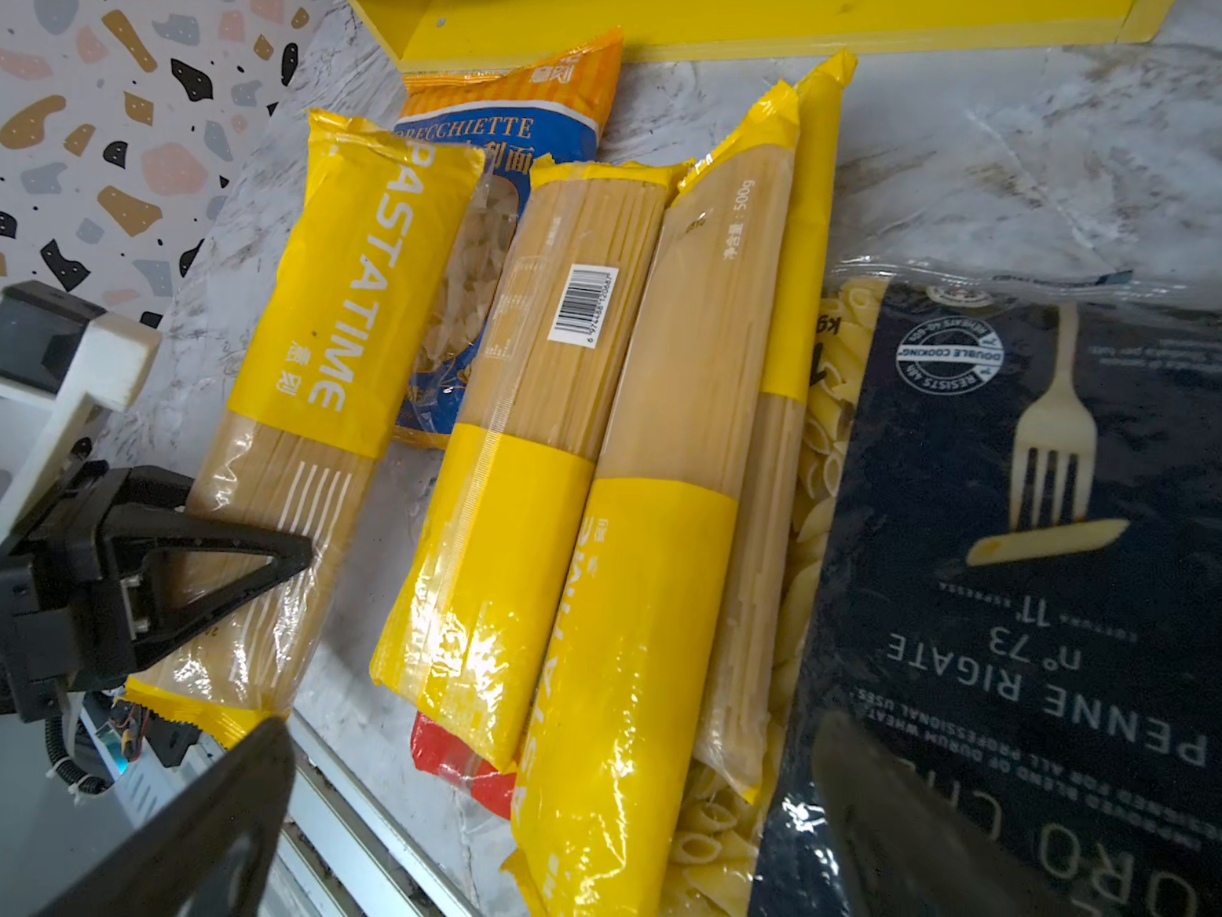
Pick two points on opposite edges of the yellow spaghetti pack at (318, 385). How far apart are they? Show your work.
Actual size ≈ 28.8 cm
Opposite edges: (208, 731), (399, 137)
Apparent size = √((399 - 208)² + (731 - 137)²) = 624 px
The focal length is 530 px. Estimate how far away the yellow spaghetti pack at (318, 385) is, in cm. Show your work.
Depth = focal length × actual size / apparent size = 530 × 28.8 / 624 = 24.5 cm
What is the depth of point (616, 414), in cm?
21.7
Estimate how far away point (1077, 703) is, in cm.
13.9
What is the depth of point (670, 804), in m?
0.17
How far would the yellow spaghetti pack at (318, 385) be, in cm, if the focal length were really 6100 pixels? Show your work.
Depth = focal length × actual size / apparent size = 6100 × 28.8 / 624 = 281.5 cm
